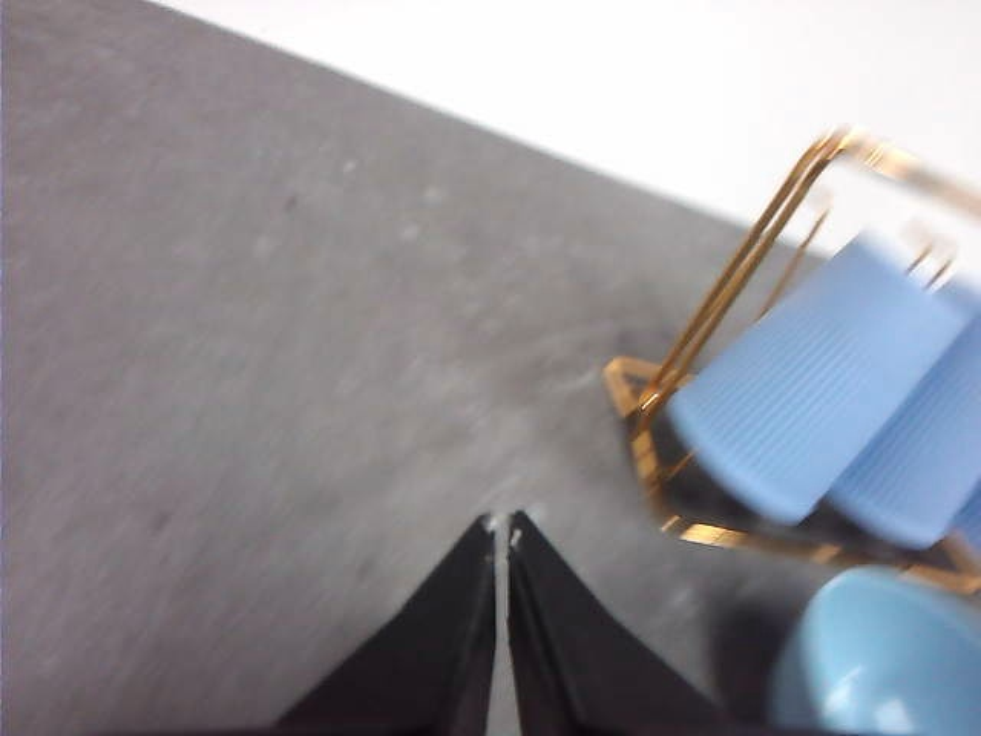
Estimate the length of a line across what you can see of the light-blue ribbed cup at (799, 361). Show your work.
Physical span: about 6.8 cm
Edges: (756, 325), (878, 429)
Span in the image = sqrt((878 - 756)^2 + (429 - 325)^2) = 160 px
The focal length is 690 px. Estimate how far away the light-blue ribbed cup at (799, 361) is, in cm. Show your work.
Distance = focal length * physical span / span in the image = 690 * 6.8 / 160 = 29.3 cm
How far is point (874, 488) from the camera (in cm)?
33.6
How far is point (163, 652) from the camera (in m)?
0.211
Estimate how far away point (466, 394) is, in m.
0.369
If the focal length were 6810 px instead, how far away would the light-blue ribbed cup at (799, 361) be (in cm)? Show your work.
Distance = focal length * physical span / span in the image = 6810 * 6.8 / 160 = 289.4 cm
